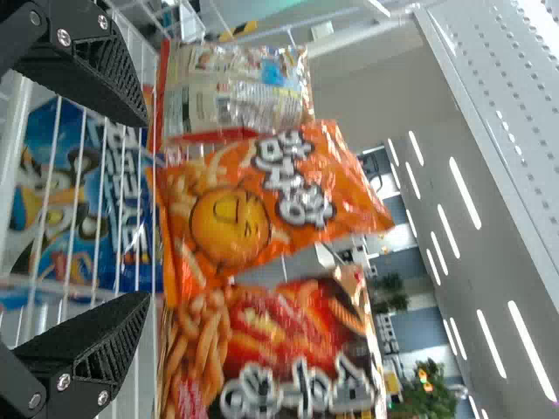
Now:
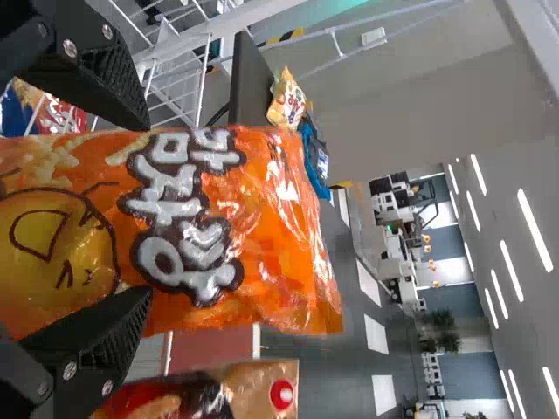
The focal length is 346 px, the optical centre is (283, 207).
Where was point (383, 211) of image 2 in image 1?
hidden
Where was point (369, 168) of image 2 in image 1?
hidden
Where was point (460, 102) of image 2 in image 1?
[400, 88]
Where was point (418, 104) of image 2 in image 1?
[365, 91]
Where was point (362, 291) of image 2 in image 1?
[320, 264]
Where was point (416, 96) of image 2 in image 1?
[363, 84]
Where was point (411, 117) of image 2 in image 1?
[360, 103]
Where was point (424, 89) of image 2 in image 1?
[369, 78]
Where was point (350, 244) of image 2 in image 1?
hidden
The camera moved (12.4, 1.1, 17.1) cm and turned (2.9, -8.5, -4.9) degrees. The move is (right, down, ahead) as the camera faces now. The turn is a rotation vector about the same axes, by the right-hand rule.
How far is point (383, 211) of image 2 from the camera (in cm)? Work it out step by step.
In image 1: hidden, so can't triangulate
Depth ≈ 758.7 cm
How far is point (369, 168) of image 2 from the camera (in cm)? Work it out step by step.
In image 1: hidden, so can't triangulate
Depth ≈ 216.3 cm
